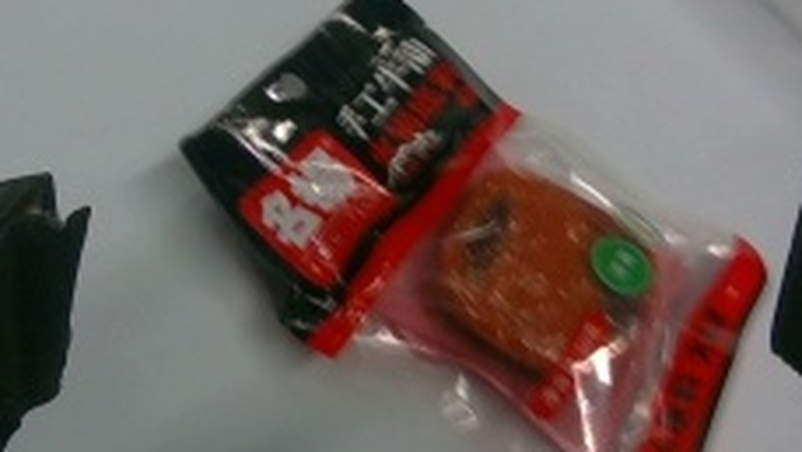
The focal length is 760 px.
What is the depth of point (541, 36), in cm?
28.1
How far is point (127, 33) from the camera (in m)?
0.249
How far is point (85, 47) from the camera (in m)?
0.243
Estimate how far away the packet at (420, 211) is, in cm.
20.2
